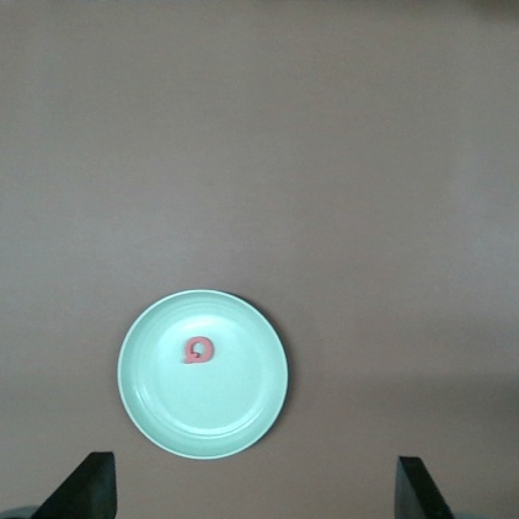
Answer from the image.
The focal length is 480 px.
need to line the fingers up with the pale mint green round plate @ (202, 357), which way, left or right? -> left
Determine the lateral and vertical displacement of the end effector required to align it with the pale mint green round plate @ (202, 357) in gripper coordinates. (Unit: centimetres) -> 9.1cm left, 4.1cm down
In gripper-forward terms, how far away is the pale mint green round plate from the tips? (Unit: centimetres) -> approx. 40.4cm
